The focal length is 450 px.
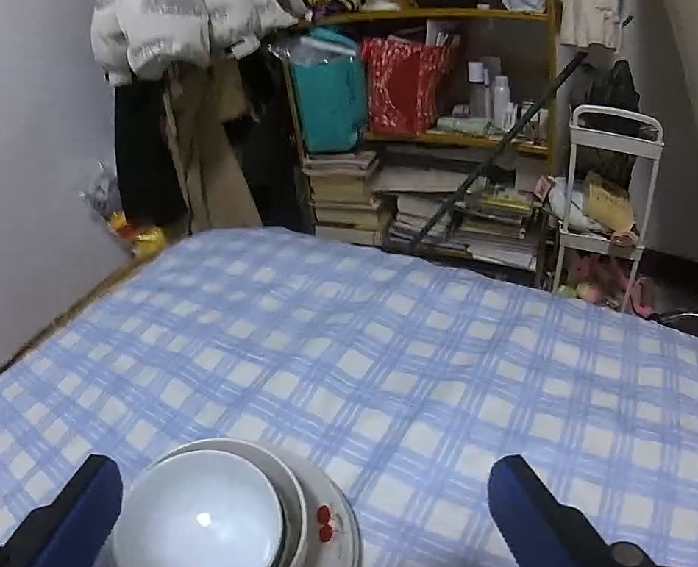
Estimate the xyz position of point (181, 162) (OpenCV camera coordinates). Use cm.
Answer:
(-46.9, -35.3, 120.3)

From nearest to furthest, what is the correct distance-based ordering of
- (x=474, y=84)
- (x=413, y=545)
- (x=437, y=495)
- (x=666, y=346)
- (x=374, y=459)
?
(x=413, y=545)
(x=437, y=495)
(x=374, y=459)
(x=666, y=346)
(x=474, y=84)

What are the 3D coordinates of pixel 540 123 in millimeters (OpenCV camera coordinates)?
(468, -394, 985)

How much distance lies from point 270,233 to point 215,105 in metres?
0.65

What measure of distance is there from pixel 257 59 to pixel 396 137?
1.642ft

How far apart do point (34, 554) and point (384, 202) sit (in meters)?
1.26

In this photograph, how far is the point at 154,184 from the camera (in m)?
1.18

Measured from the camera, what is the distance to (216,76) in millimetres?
1144

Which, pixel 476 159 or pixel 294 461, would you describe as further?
pixel 476 159

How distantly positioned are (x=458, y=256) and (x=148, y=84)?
96.2 centimetres

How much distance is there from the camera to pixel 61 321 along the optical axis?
1.24m

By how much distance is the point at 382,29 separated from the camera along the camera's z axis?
3.331 feet

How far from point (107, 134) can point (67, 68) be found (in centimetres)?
26.8

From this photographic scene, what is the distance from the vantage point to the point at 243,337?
1.665 ft

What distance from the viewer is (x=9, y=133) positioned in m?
0.98

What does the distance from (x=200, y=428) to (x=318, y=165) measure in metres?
0.94

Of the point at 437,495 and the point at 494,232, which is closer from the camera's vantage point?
the point at 437,495

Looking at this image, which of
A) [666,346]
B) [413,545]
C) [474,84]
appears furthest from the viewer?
[474,84]

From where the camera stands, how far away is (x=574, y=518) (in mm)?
74

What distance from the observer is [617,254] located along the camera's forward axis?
0.85 meters

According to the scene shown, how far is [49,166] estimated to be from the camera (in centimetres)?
111.3

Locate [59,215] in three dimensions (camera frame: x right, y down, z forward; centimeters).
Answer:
(-87.4, -23.0, 118.0)

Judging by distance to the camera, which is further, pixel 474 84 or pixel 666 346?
pixel 474 84
